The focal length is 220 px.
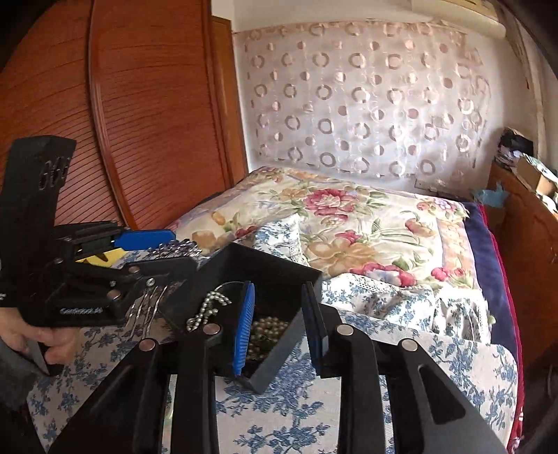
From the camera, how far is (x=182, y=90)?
0.85 meters

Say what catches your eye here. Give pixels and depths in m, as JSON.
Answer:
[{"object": "black jewelry box", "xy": [272, 276], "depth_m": 0.244}, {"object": "wooden wardrobe", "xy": [140, 122], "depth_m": 0.713}]

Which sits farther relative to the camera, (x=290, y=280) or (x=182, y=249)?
(x=290, y=280)

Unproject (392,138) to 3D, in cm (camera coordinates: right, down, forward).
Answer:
(97.9, -82.8, 151.3)

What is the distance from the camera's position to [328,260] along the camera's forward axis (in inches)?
27.36

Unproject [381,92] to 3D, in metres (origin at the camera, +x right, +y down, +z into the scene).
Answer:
(0.850, -1.181, 1.329)

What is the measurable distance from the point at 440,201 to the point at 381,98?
1029mm

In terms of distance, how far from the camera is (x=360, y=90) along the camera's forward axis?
1.41 meters

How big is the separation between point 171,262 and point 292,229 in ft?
2.41

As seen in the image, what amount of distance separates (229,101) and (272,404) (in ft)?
7.40

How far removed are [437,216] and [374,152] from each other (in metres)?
1.03

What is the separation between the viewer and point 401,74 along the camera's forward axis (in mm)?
1144

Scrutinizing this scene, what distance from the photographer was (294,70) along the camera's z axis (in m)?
1.53

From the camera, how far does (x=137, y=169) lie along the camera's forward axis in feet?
2.55

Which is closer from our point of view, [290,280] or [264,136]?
[290,280]

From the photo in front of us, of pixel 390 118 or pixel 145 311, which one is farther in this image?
pixel 390 118

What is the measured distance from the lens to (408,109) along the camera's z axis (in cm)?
130.0

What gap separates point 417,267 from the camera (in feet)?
2.03
